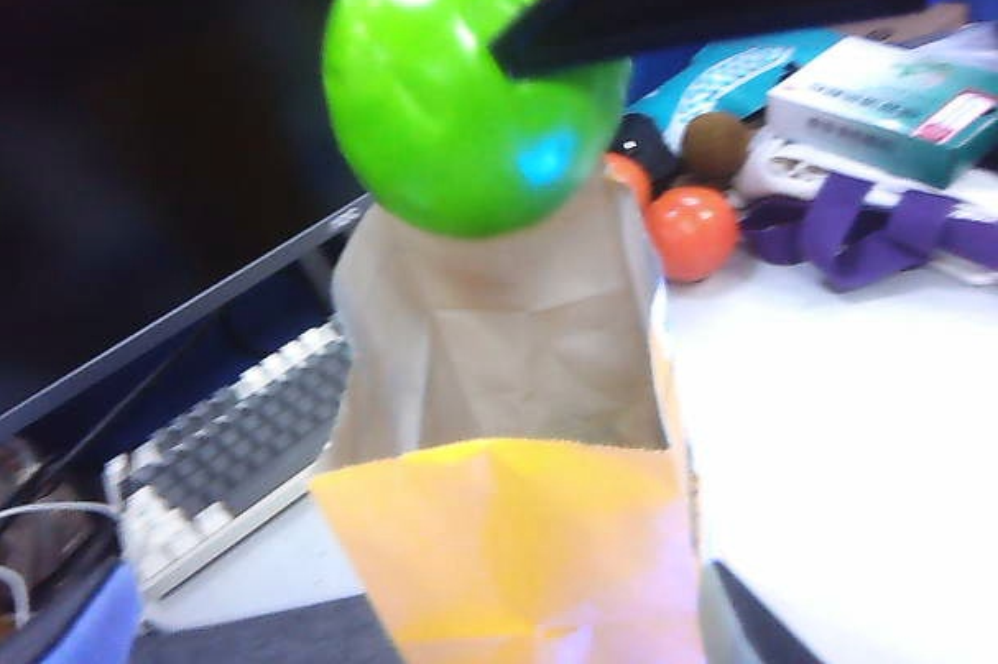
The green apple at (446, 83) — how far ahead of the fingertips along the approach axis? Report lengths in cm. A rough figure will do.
Roughly 10 cm.
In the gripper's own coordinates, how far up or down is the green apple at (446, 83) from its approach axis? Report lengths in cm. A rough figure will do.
Up: 4 cm.
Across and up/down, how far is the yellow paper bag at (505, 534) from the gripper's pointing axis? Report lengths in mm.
Right: 14 mm and down: 82 mm.
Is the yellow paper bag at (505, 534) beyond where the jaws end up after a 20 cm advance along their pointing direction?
No.
